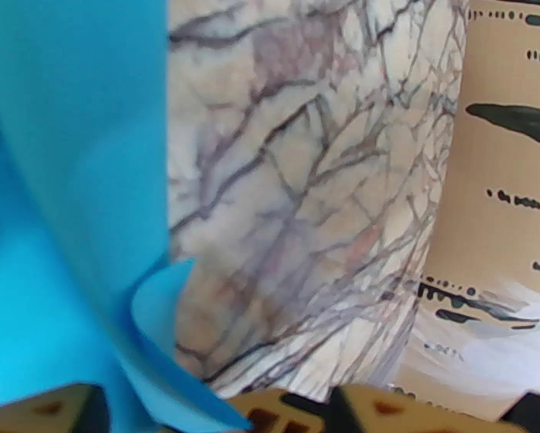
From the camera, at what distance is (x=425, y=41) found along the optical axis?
389 millimetres

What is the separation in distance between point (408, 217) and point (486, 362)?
38.4 centimetres

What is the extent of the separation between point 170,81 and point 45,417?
0.10m

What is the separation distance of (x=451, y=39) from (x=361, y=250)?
0.856 feet

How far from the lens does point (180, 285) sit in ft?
0.59

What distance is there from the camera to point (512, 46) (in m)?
0.58

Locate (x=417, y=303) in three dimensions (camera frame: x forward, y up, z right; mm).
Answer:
(721, -129, 214)

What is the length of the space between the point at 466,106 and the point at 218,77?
0.56 m

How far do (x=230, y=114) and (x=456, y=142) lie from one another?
55.1 cm

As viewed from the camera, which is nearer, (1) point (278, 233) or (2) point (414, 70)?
(1) point (278, 233)

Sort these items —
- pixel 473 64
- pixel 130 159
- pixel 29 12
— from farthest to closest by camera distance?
pixel 473 64
pixel 130 159
pixel 29 12

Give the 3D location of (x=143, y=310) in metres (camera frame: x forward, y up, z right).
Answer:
(0.160, -0.031, -0.040)

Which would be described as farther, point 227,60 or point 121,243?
point 227,60

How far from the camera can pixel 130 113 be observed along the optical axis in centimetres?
13.2

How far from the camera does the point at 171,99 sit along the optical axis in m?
0.15

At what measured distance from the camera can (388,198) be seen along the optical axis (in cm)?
39.9

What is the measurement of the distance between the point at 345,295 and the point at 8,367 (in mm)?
278

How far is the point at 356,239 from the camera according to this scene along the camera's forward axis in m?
0.35

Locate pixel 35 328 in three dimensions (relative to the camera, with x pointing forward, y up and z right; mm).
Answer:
(124, -31, -61)

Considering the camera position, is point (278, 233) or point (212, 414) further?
point (278, 233)

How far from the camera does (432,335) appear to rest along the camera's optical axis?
748 mm

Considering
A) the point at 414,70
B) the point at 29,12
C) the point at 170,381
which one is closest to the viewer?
the point at 29,12

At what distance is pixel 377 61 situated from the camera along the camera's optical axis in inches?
11.69
